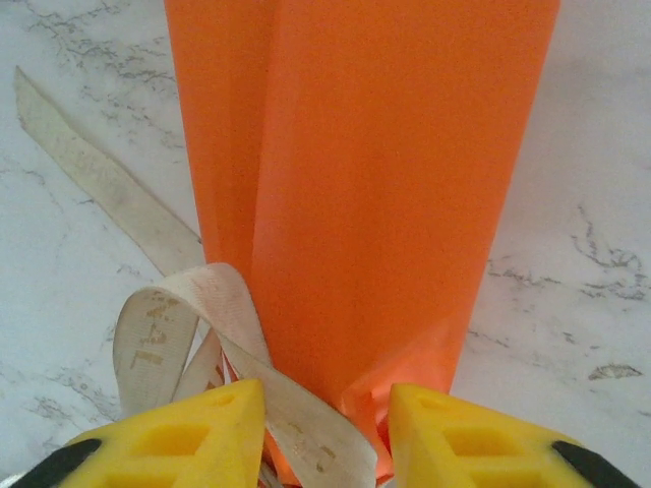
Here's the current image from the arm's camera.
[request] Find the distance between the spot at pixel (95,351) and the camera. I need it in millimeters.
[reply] 220
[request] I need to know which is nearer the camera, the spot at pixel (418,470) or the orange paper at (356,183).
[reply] spot at pixel (418,470)
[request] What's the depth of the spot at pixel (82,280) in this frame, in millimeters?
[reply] 216
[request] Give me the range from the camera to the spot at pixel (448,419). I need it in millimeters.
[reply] 72
